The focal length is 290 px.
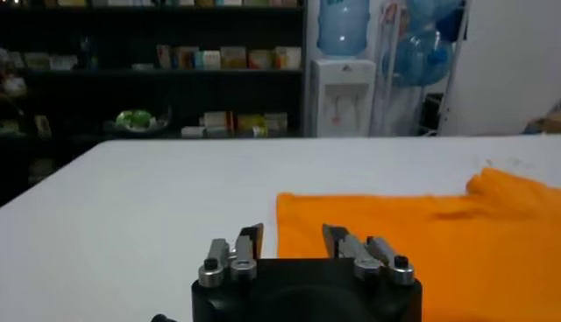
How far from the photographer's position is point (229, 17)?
1665mm

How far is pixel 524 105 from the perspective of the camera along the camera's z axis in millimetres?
1955

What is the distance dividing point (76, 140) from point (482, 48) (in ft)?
8.24

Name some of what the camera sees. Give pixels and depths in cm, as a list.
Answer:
- T-shirt (422, 236): 37.5 cm

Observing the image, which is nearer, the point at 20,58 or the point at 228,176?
the point at 228,176

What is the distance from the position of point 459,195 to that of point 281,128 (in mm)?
1397

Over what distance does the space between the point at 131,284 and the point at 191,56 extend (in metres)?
1.61

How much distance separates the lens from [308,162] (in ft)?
1.94

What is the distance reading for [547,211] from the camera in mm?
417

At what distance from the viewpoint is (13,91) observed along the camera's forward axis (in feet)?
4.52

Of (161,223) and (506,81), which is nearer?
(161,223)

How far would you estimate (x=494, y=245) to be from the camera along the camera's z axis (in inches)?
14.08

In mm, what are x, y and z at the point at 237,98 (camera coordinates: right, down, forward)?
(-272, -429, 1842)

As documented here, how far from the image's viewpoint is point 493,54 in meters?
1.81

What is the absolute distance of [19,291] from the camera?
0.30 metres

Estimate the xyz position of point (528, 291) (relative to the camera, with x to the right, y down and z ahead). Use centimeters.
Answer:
(25.5, 13.0, 29.5)

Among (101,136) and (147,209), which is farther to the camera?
(101,136)

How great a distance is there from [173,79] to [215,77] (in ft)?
0.85
